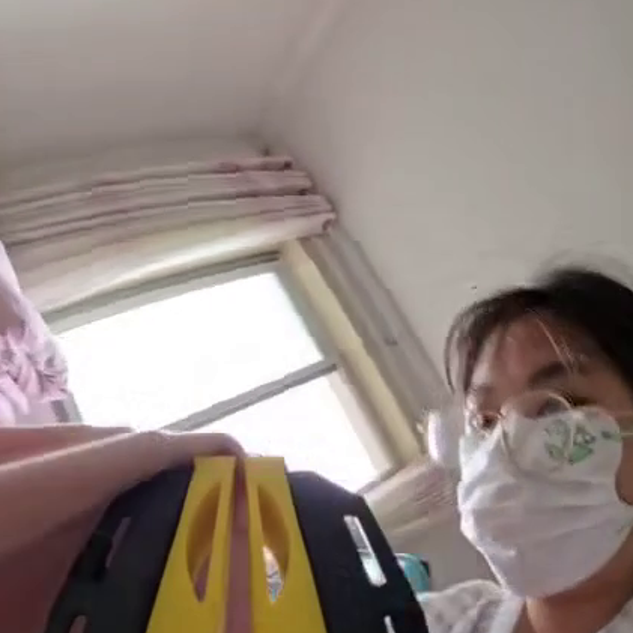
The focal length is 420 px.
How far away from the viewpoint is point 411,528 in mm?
2303

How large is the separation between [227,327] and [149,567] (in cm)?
251.0

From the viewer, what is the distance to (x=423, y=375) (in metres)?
2.70

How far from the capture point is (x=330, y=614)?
6.4 cm

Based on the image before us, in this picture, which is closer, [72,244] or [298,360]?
[72,244]

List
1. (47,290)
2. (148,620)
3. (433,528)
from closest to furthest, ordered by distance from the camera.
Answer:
(148,620) < (47,290) < (433,528)

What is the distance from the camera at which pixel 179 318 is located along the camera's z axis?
2379 mm

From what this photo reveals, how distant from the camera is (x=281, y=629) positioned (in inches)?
2.35

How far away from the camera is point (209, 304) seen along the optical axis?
8.366ft

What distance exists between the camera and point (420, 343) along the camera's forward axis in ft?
9.21

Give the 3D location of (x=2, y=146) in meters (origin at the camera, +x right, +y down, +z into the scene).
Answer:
(-1.518, -1.007, 1.766)

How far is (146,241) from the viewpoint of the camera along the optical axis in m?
2.07

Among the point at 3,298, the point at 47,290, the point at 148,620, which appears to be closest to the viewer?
the point at 148,620

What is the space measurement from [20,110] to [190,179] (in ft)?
3.36

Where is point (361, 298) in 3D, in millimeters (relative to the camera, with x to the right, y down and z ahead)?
(297, -123, 2835)

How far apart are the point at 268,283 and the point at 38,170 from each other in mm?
1609

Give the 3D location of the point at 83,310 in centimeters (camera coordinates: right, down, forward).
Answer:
(-118.2, -8.7, 199.0)

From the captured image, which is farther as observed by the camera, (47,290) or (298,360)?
(298,360)

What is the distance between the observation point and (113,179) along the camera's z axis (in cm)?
214.8

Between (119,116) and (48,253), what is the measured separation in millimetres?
987

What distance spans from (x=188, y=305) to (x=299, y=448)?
3.508 ft

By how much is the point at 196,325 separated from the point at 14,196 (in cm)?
123.5

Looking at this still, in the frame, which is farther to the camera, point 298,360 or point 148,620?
point 298,360
